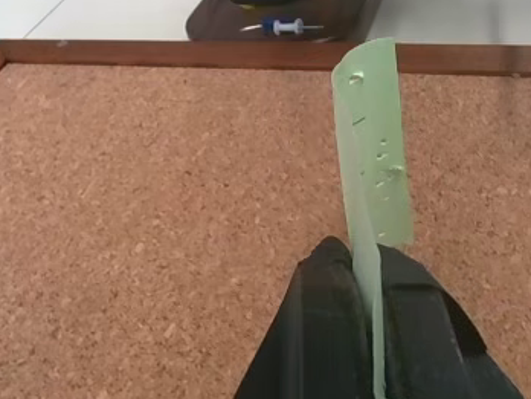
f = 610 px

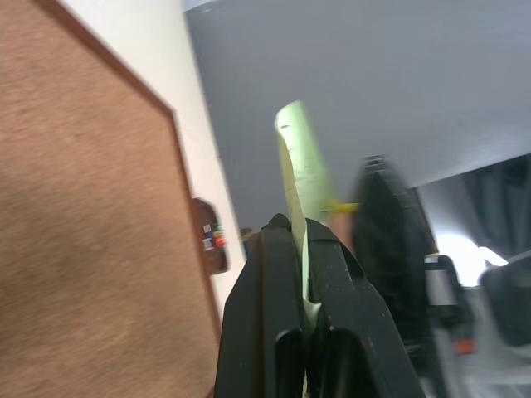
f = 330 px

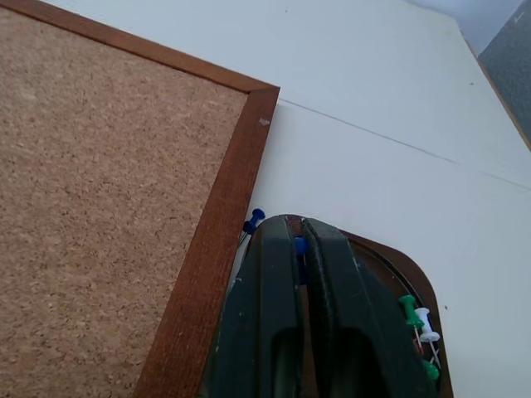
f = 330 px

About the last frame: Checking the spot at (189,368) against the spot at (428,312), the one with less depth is the spot at (189,368).
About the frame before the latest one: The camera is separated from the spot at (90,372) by 14.5 cm.
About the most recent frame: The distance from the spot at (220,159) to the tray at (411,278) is 10.6 cm.
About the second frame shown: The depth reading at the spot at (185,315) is 25.4 cm.
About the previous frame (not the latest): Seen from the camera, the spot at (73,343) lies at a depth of 14.0 cm.
